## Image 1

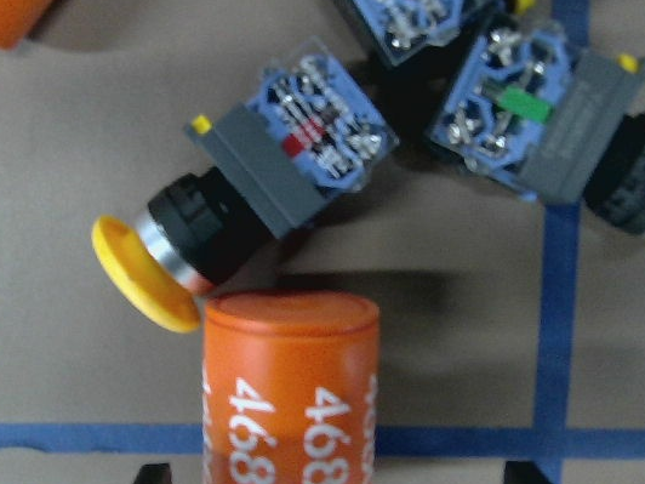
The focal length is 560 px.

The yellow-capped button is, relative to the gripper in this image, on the left.
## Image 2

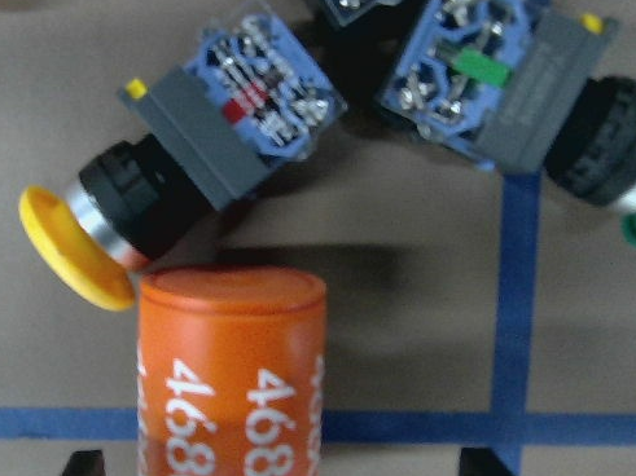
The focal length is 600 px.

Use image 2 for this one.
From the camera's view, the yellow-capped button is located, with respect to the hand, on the left.
